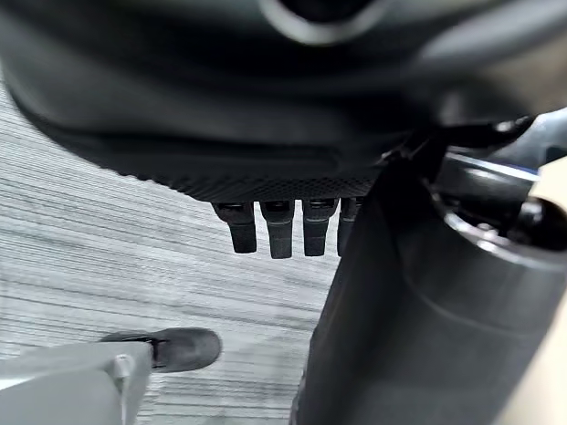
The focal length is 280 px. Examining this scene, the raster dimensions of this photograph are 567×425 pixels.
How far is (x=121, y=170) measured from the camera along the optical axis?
0.073 m

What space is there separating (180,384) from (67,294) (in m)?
0.248

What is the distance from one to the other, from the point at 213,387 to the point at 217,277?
201mm

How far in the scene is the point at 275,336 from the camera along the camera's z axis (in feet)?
1.837

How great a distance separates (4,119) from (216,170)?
64.1 cm

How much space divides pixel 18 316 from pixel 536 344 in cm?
63.7

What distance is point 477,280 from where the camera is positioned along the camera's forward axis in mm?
51

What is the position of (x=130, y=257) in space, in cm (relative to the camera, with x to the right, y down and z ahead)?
(-27.7, 8.2, 51.2)

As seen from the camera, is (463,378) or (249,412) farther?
(249,412)

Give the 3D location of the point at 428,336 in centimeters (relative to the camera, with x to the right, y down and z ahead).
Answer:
(3.2, 2.7, 5.8)

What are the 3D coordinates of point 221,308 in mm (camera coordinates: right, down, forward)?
(-121, 189, 538)

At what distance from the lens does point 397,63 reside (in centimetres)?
4.6

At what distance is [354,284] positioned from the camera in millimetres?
72

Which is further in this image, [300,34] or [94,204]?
[94,204]

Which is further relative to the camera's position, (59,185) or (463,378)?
(59,185)

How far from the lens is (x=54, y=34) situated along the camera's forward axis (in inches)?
1.77

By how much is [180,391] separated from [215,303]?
16.2cm

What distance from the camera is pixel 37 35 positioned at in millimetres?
46

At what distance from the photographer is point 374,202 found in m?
0.068

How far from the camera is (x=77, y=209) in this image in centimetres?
50.4

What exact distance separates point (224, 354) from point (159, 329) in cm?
12.8
